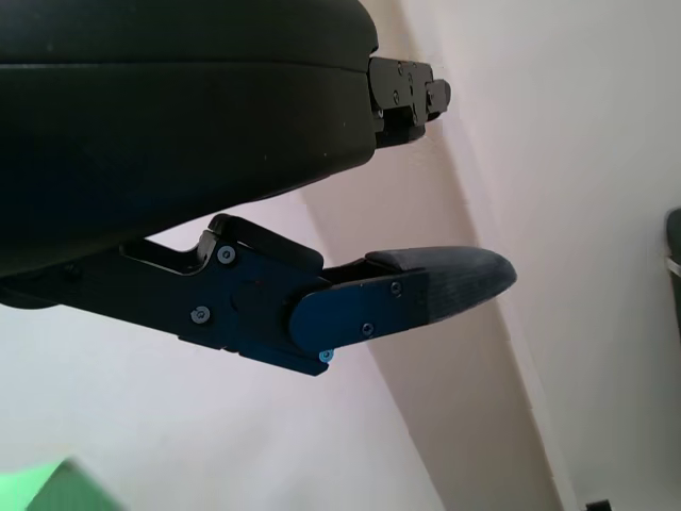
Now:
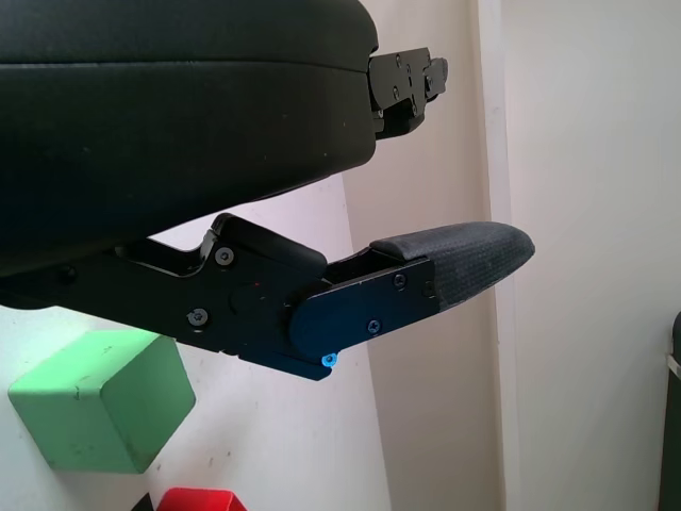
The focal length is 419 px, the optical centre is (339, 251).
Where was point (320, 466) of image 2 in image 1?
[346, 469]
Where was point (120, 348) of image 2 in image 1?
[19, 489]
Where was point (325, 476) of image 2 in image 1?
[353, 477]
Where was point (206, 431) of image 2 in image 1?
[198, 497]
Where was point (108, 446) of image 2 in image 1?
out of view
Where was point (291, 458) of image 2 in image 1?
[309, 477]
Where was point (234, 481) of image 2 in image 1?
out of view
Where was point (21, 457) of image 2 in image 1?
out of view
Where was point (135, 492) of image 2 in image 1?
out of view
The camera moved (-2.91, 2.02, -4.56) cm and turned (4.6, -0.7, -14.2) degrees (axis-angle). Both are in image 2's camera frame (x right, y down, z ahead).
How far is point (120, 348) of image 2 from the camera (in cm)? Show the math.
In image 1: (19, 489)
Lens distortion: small
With the camera's turn undone = (19, 489) rotated by (-4.6, 0.7, 14.2) degrees = (-40, 442)
Shift in x = -40 - 120 = -160 px
Pixels from centre = -40 - 339 = -379 px
Depth = (focal length * move right - pixels from centre * move ahead) / shift = (419 * (-2.91) - (-379) * (-4.56)) / (-160) = (-1219.29 - 1728.24) / (-160) = -2947.53 / (-160) = 18.4 cm
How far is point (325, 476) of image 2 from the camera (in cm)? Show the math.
In image 1: (353, 477)
Lens distortion: small
With the camera's turn undone = (353, 477) rotated by (-4.6, 0.7, 14.2) degrees = (296, 519)
Shift in y = 519 - 476 = 43 px
Pixels from centre = 519 - 251 = 268 px
Depth = (focal length * move down - pixels from centre * move ahead) / shift = (419 * 2.02 - 268 * (-4.56)) / 43 = (846.38 - (-1222.08)) / 43 = 2068.46 / 43 = 48.1 cm
